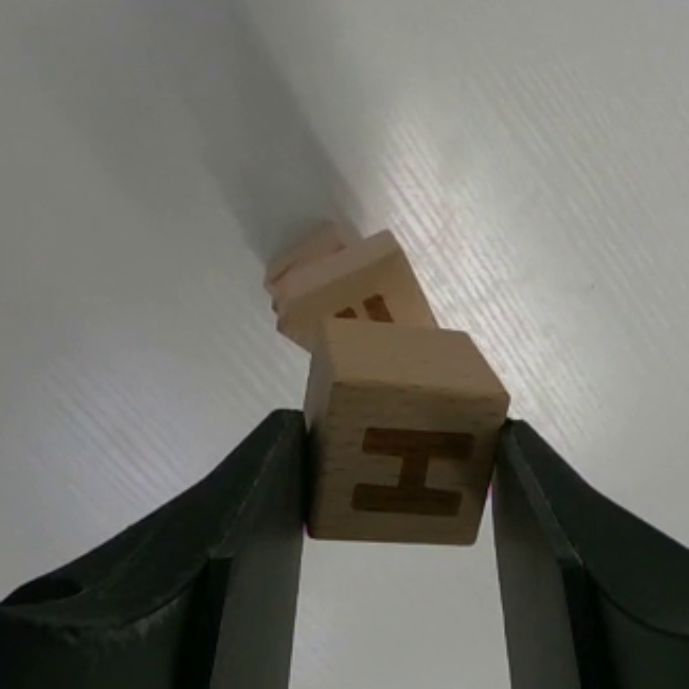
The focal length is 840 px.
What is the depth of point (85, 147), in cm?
29.0
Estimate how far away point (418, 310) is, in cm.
19.8
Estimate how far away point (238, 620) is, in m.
0.083
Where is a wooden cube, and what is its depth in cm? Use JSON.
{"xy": [405, 401], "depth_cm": 13.0}
